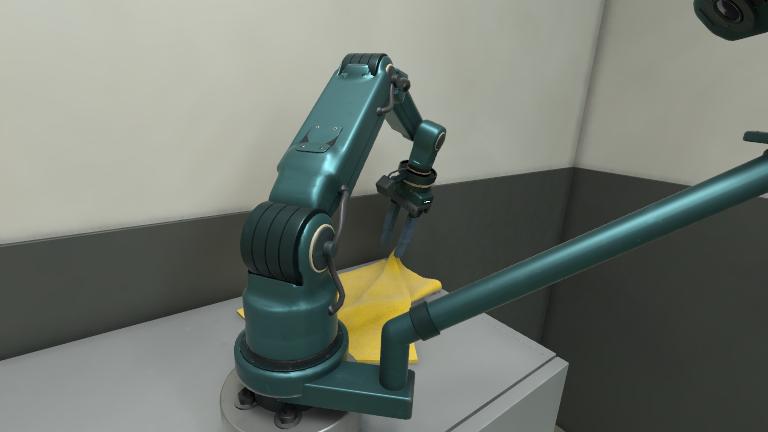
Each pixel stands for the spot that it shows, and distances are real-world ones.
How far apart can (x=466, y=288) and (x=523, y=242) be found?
0.951 m

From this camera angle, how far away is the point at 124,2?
46.1 cm

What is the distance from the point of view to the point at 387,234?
2.425 ft

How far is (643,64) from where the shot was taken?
1.065 m

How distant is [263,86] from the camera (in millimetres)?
587

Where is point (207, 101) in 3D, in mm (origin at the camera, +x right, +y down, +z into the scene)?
(-259, -168, 545)

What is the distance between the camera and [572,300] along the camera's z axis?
132.9 centimetres

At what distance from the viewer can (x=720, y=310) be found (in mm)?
1001

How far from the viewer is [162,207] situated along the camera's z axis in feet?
1.789

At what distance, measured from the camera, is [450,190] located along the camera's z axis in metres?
0.908

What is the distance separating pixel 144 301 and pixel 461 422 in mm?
479

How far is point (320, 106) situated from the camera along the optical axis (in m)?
0.406

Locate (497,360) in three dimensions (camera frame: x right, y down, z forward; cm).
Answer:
(15.7, 20.0, 51.3)

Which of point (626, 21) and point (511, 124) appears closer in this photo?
point (511, 124)

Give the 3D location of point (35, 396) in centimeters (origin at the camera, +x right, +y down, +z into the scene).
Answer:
(-39.3, 20.4, 41.9)

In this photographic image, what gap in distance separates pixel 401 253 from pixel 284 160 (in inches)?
16.01

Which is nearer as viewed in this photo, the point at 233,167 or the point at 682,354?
the point at 233,167

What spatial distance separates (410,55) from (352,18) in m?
0.145

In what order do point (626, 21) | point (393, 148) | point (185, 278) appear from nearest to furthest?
point (185, 278) < point (393, 148) < point (626, 21)

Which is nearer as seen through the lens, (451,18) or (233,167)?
(233,167)

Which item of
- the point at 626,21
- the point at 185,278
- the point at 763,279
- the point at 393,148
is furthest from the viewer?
the point at 626,21

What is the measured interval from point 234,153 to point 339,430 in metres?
0.429

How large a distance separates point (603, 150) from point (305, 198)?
116.1cm
